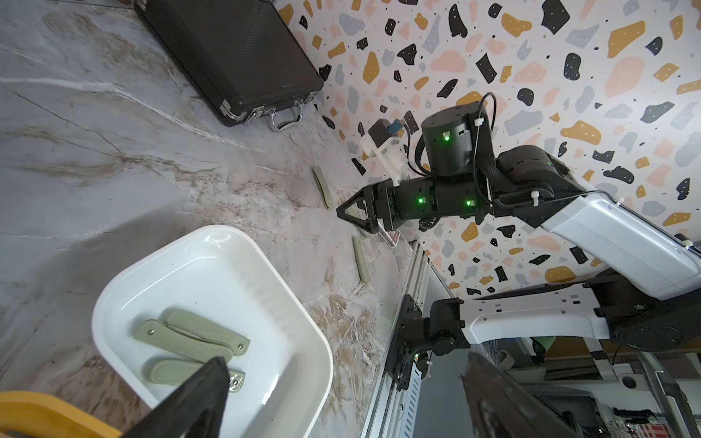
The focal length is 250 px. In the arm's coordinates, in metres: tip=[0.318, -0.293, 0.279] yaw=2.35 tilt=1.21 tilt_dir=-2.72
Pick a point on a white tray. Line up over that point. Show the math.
White tray: at (213, 276)
Going straight down, the gripper lands at: (172, 392)
Offset right in the image ≈ 0.003 m
Offset up in the image ≈ 0.120 m
Image right, in the arm's axes = (cos(yaw), sin(yaw)) = (cos(2.35), sin(2.35)) = (-0.703, 0.711)
Image up, in the arm's axes = (-sin(yaw), cos(yaw)) = (-0.711, -0.703)
Move = offset right · image right + offset up · image up = 0.003 · (-0.703, 0.711) + 0.120 · (-0.711, -0.703) = (-0.087, -0.082) m
Goal = tip + move = (0.318, -0.293) + (-0.087, -0.082) = (0.231, -0.375) m
Length of the move = √((-0.087)² + (-0.082)²) = 0.120 m
Lined up already (within 0.02 m)? 0.120 ≥ 0.02, so no
